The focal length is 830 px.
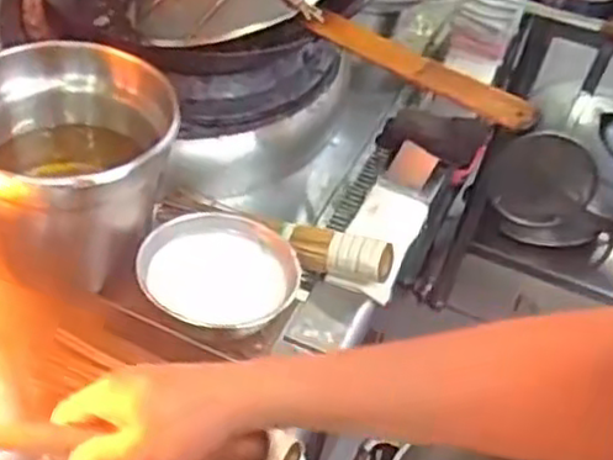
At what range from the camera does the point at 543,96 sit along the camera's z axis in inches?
72.75

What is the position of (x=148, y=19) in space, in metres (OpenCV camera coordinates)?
(-0.211, -0.281, 1.109)

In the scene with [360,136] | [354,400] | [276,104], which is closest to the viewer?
[354,400]

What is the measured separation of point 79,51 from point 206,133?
231 mm

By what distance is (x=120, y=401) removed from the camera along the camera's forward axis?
1.704ft

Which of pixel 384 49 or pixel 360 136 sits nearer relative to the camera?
pixel 384 49

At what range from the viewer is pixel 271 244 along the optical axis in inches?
36.71

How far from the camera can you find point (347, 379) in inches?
19.19

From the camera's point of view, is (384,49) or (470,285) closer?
(384,49)

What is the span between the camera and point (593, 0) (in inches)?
56.95

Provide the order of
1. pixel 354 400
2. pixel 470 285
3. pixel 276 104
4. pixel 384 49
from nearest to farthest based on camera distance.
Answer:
1. pixel 354 400
2. pixel 384 49
3. pixel 276 104
4. pixel 470 285

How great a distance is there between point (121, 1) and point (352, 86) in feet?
1.40

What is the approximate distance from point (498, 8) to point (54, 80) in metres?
0.76

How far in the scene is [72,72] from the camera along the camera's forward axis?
93.0 centimetres

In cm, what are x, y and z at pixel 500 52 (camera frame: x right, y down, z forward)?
(30.6, -28.3, 139.0)

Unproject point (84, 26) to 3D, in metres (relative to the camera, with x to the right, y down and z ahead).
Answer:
(-0.285, -0.261, 1.060)

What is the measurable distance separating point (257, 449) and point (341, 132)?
808 millimetres

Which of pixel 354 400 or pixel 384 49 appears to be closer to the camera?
pixel 354 400

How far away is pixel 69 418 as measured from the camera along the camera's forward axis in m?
0.56

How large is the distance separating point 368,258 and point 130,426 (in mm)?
490

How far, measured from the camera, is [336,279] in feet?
3.22

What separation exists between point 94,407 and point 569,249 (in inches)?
59.63

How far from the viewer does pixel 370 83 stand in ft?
4.63
